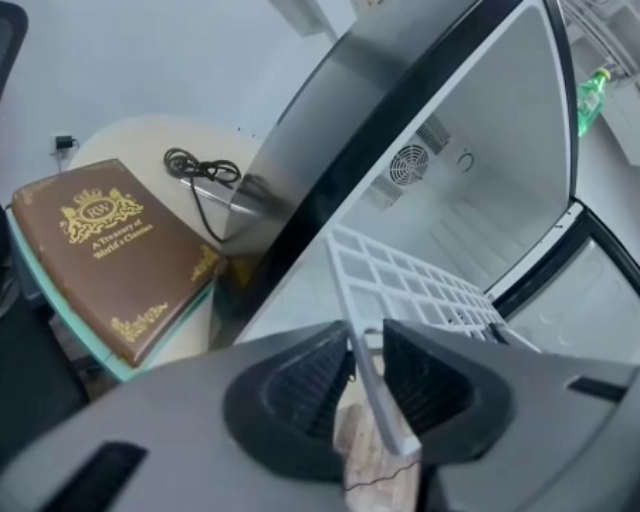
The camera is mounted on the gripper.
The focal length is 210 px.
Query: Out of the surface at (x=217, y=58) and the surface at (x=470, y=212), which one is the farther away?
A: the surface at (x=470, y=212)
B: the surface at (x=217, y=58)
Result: B
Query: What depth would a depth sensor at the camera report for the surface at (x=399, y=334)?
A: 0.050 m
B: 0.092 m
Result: B
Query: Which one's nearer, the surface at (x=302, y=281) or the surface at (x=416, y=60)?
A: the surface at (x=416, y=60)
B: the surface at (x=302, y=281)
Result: A
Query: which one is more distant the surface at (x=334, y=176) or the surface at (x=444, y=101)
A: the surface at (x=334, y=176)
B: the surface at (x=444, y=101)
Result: B
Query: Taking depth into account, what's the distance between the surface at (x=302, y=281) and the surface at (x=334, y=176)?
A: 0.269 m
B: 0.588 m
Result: A
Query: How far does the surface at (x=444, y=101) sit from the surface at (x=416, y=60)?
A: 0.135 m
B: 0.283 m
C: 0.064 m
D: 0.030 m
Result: B
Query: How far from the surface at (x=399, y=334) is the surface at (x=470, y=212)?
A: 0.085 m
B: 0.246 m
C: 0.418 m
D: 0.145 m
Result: C
